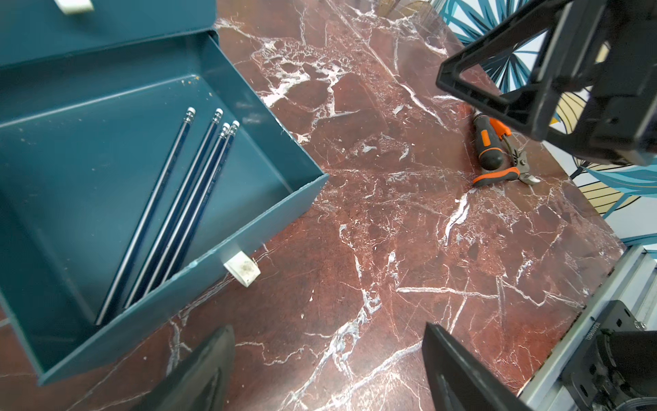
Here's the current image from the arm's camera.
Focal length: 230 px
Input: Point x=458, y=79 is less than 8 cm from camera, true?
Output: No.
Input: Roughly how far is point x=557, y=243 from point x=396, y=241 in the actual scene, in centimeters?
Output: 30.8 cm.
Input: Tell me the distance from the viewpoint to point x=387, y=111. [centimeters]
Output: 36.8 cm.
